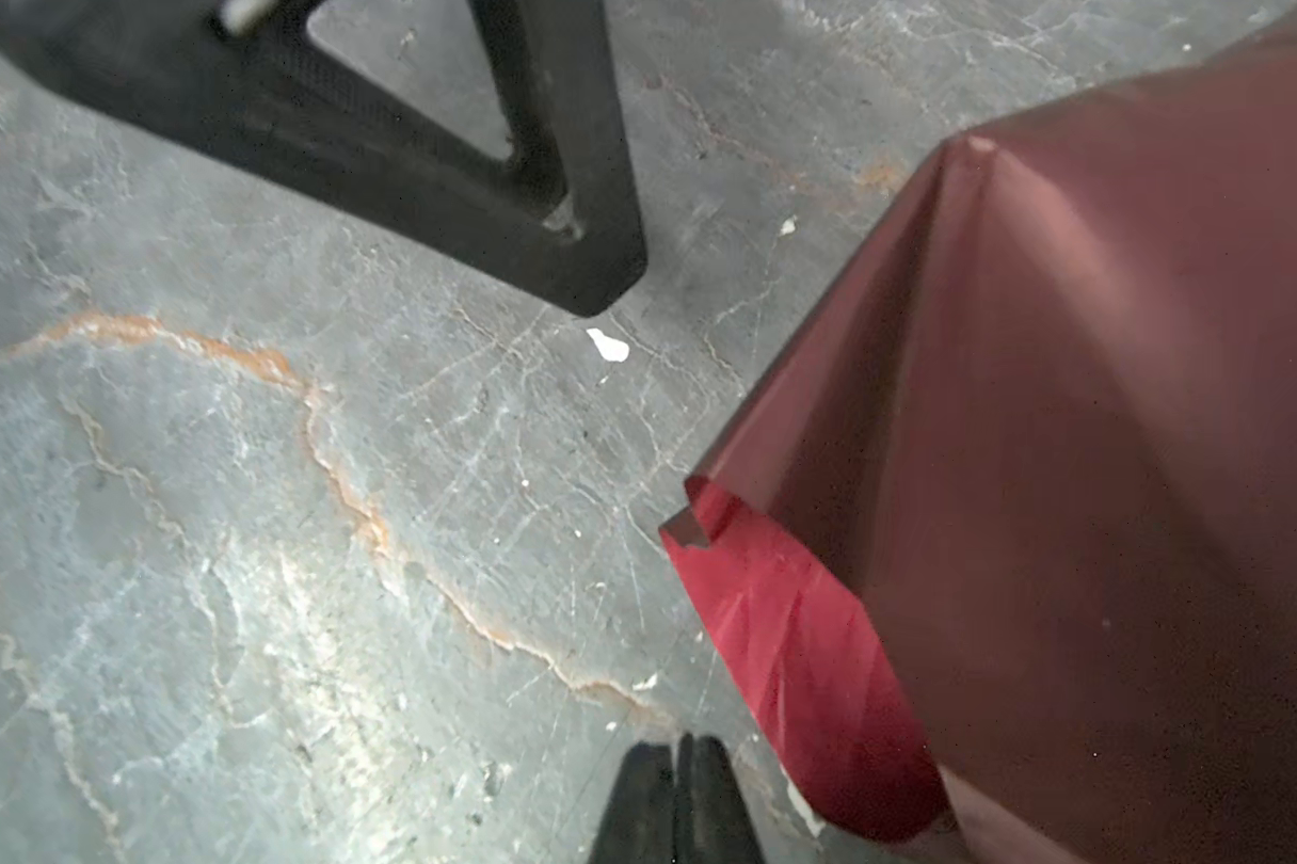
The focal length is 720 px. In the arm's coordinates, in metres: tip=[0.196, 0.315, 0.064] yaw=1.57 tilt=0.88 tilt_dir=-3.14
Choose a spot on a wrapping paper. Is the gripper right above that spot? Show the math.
Wrapping paper: at (1221, 446)
Spot straight below the gripper: (676, 774)
Gap right in the image ≈ 0.064 m
Gap up in the image ≈ 0.034 m
Image right, in the arm's axes = (cos(yaw), sin(yaw)) = (cos(1.57), sin(1.57)) = (0.001, 1.000)
Image up, in the arm's axes = (-sin(yaw), cos(yaw)) = (-1.000, 0.001)
Move = gap right * image right + gap up * image up = 0.064 * (0.001, 1.000) + 0.034 * (-1.000, 0.001) = (-0.034, 0.064) m
New position = tip + move = (0.196, 0.315) + (-0.034, 0.064) = (0.162, 0.379) m
Distance to move = sqrt((-0.034)^2 + 0.064^2) = 0.072 m
Lined up (within 0.02 m)? 0.072 >= 0.02, so no
